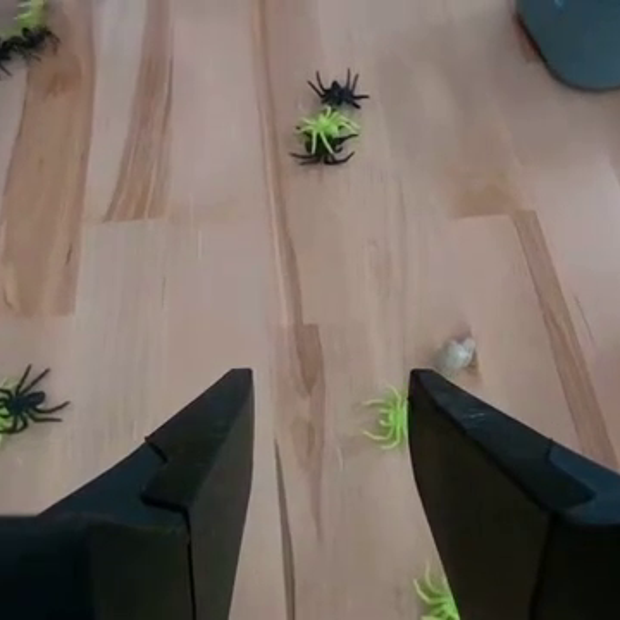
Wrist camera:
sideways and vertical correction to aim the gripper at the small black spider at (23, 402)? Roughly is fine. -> 12 centimetres left, 7 centimetres down
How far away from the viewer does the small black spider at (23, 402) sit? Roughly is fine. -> 23 centimetres
